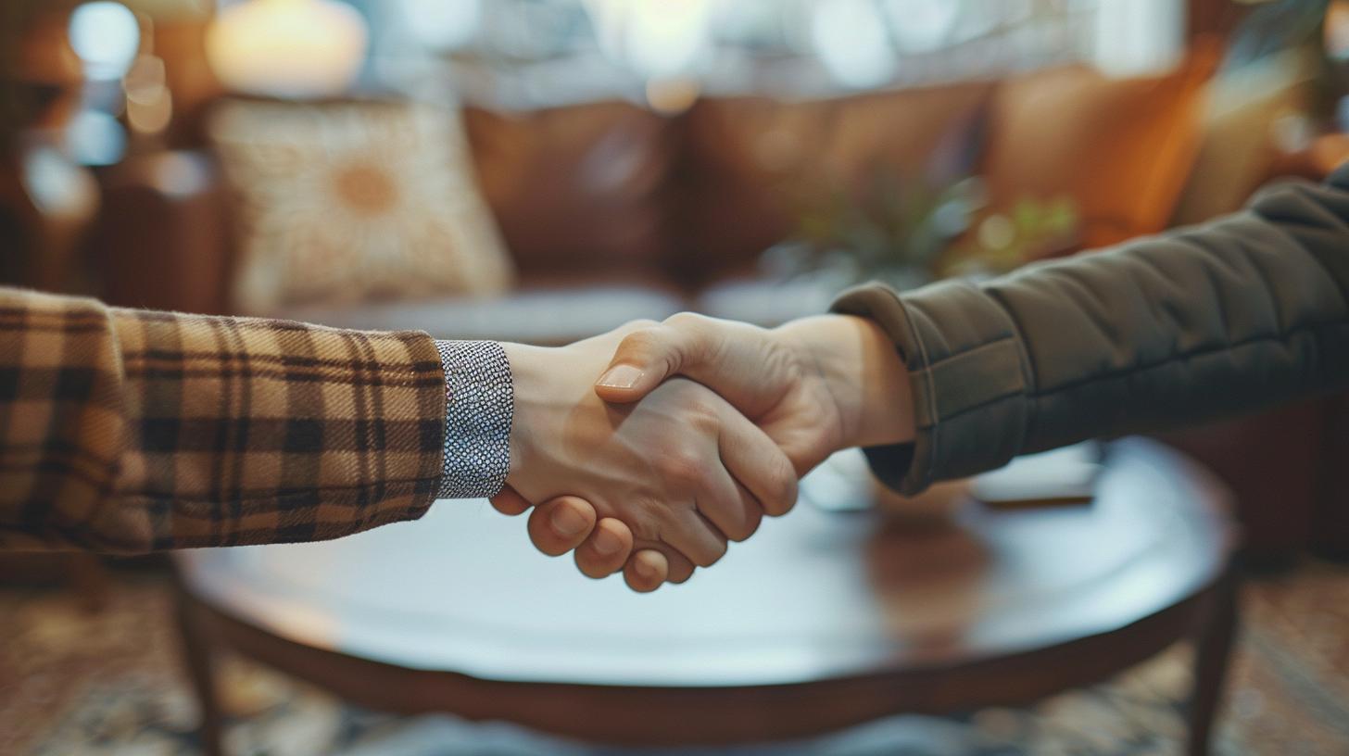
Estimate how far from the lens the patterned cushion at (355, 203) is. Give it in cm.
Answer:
204.0
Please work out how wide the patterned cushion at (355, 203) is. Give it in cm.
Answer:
39.2
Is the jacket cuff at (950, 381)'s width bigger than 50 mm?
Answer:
Yes
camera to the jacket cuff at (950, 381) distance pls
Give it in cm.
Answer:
106.3
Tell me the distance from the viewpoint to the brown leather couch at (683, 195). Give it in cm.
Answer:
236.0
